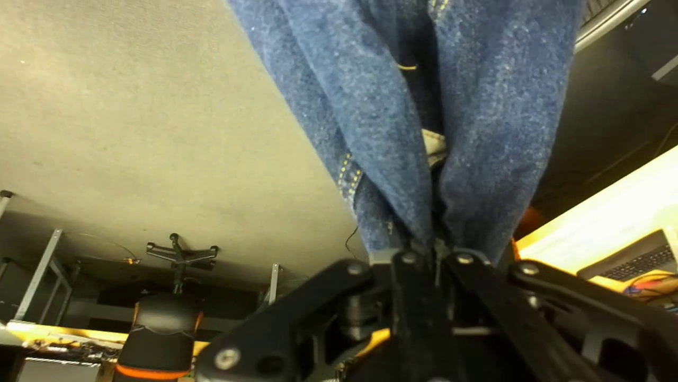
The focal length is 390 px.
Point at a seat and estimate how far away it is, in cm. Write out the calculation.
Pixel: (156, 353)
Edge pixels: (129, 334), (193, 348)
Apparent size = √((193 − 129)² + (348 − 334)²) = 66 px
Actual size ≈ 48.0 cm
Depth = focal length × actual size / apparent size = 390 × 48.0 / 66 = 283.6 cm
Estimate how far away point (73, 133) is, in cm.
229.6
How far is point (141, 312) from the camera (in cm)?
303.0
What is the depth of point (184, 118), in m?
2.126
